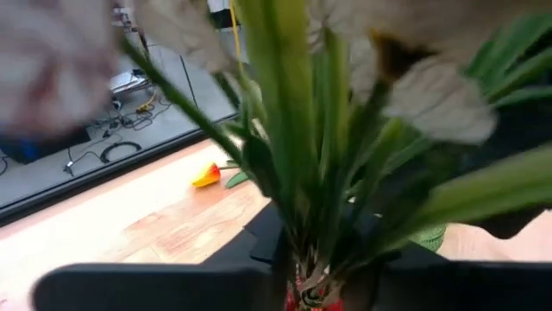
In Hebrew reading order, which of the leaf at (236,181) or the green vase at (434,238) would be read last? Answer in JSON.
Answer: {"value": "the leaf"}
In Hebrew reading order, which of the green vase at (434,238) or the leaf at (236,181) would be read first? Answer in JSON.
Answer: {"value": "the green vase"}
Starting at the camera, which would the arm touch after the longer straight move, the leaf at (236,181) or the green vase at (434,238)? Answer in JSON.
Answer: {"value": "the leaf"}
